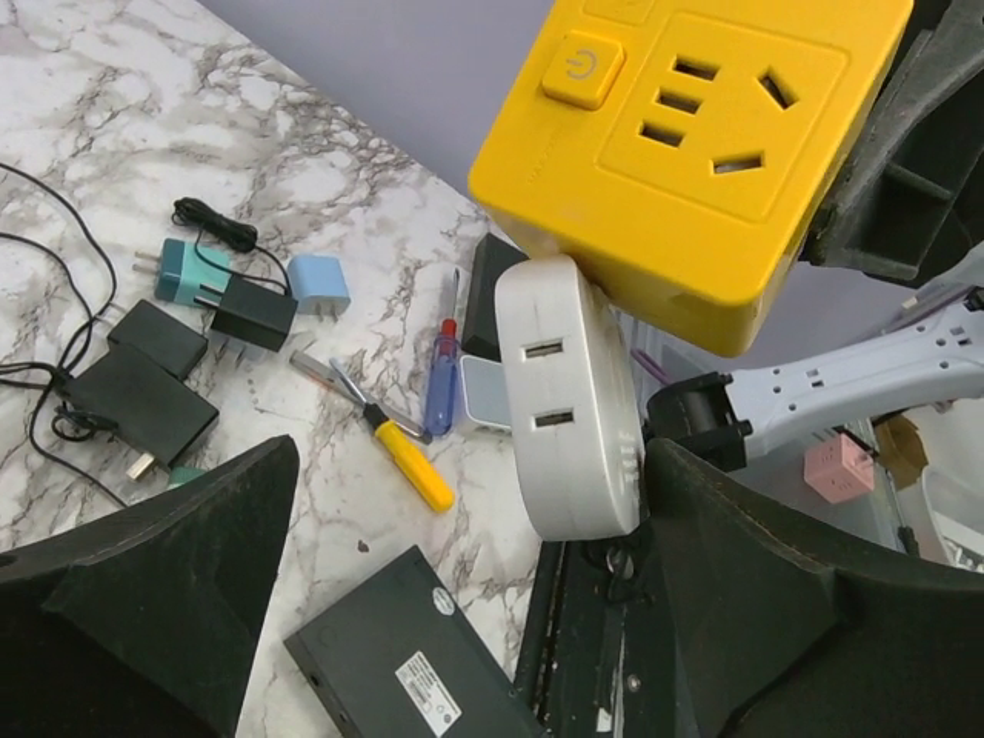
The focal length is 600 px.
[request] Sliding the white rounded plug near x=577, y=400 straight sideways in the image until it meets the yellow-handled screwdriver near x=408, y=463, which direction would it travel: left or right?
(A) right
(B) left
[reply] B
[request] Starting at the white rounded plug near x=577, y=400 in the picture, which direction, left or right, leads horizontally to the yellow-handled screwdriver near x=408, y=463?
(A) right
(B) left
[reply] B
